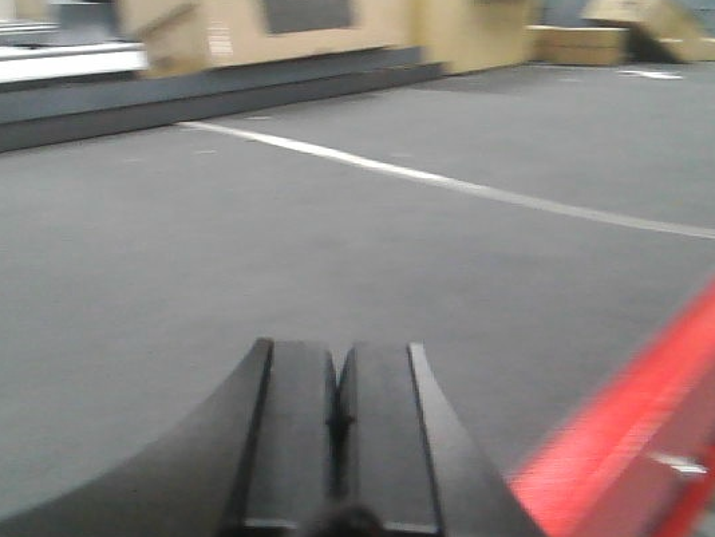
Estimate the camera's range to the dark mat at <114, 260>. [m] I'd estimate 0.540 meters.
At what distance from the camera does point <516, 257> appear, in m? It's about 0.554 meters away.
In this image, which is closer: point <627, 172> or point <561, 529>? Point <561, 529>, I think.
